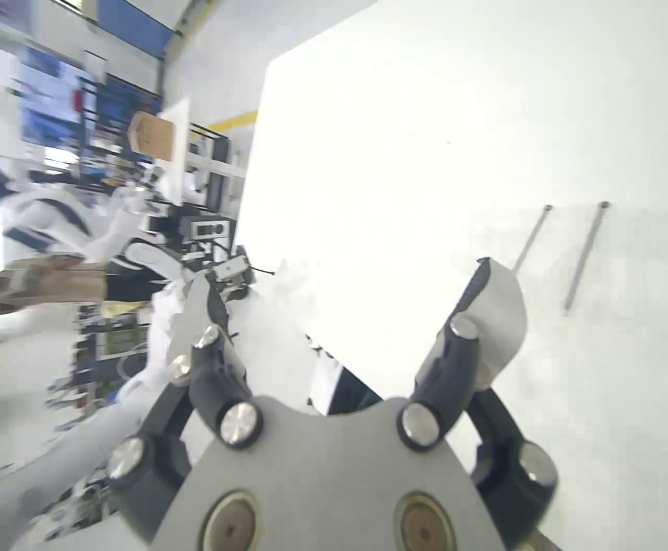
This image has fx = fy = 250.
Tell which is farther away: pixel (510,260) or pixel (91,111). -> Pixel (91,111).
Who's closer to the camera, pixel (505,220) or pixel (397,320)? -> Pixel (505,220).
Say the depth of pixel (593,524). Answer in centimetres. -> Approx. 19.9 centimetres.
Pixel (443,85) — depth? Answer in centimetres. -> Approx. 30.1 centimetres.
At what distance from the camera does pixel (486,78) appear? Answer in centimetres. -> Approx. 26.8 centimetres.
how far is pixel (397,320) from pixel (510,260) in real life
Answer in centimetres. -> Approx. 15.4 centimetres.
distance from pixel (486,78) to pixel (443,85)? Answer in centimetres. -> Approx. 5.0 centimetres.
